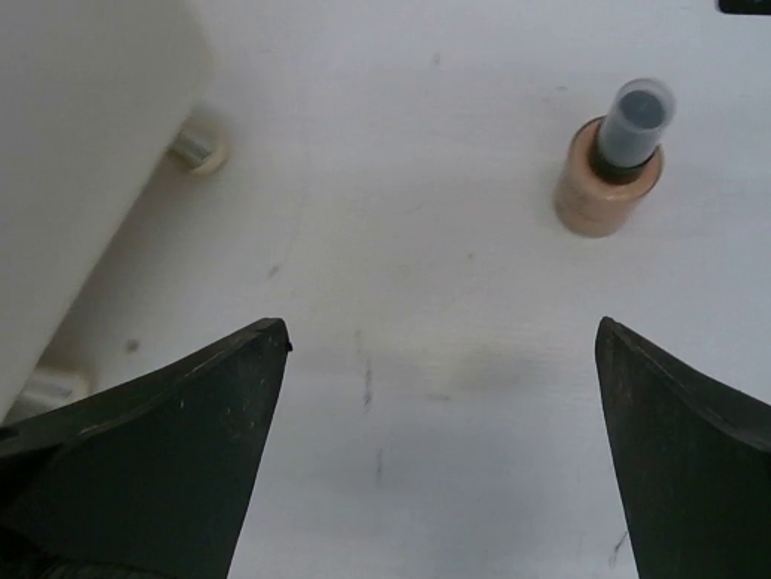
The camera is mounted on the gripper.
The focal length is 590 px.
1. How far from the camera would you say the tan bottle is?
205 millimetres
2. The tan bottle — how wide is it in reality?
34 millimetres
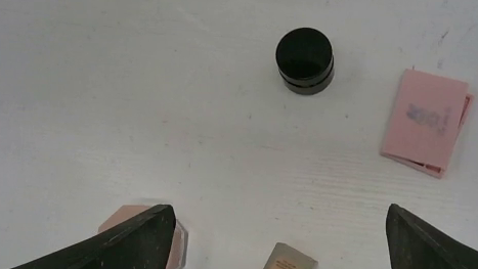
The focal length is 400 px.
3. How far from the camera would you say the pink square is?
319 millimetres
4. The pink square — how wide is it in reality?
53 millimetres
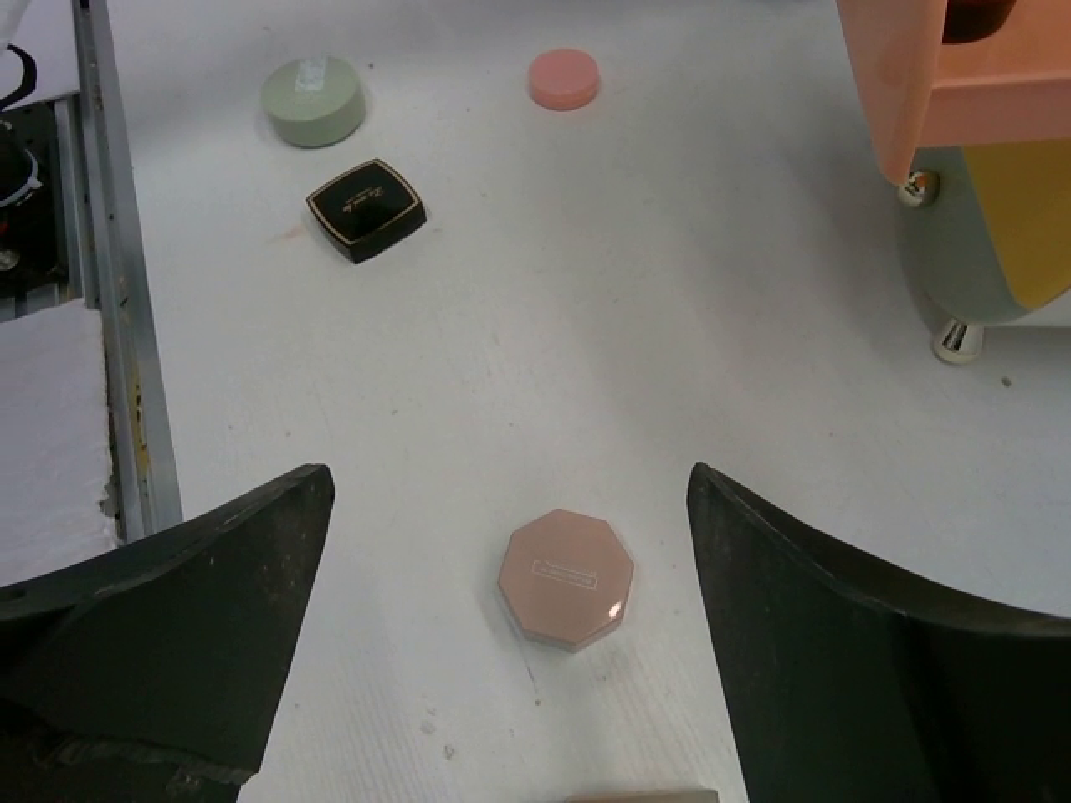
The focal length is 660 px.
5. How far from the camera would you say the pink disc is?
512 millimetres
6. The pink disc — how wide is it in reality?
54 millimetres
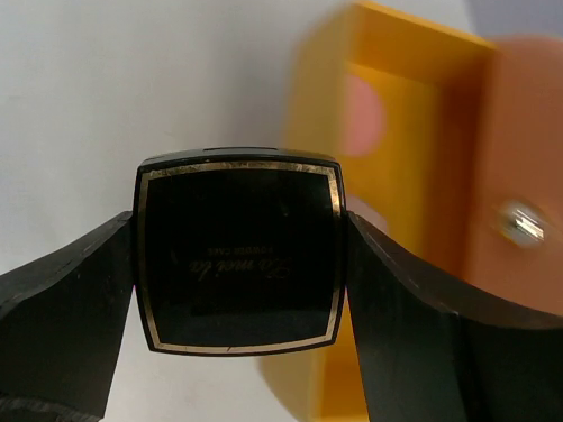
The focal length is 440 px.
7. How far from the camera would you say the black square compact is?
135 millimetres
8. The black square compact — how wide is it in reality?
65 millimetres
